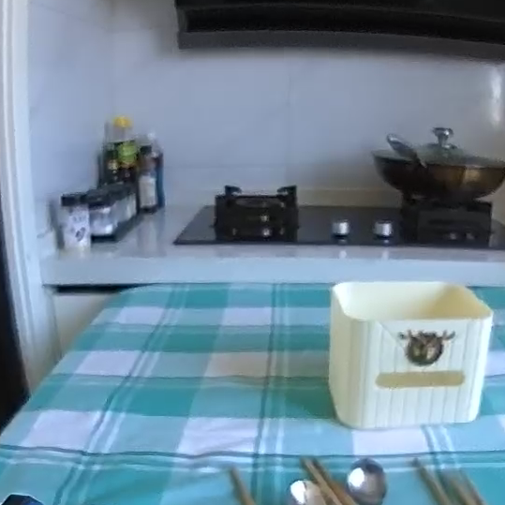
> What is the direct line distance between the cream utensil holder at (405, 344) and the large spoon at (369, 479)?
0.145 metres
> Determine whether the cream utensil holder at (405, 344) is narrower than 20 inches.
Yes
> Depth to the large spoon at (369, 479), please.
0.499 metres
